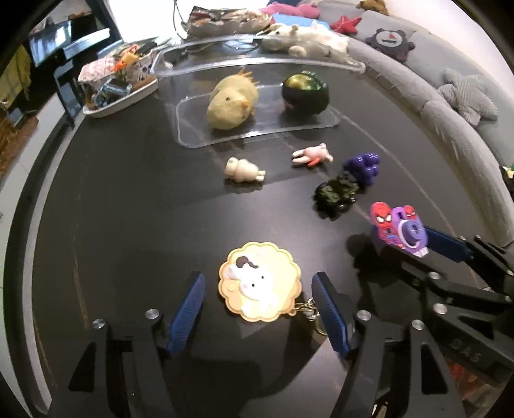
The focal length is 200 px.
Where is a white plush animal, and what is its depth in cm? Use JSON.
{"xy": [240, 170], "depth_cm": 16.6}
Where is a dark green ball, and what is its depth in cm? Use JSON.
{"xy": [304, 92], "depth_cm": 19.2}
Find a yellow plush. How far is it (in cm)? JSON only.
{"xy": [234, 96], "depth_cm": 17.7}
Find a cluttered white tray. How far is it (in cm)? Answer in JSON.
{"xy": [148, 89], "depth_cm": 25.9}
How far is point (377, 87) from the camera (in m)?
0.743
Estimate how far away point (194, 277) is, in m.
0.108
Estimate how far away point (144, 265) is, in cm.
14.1
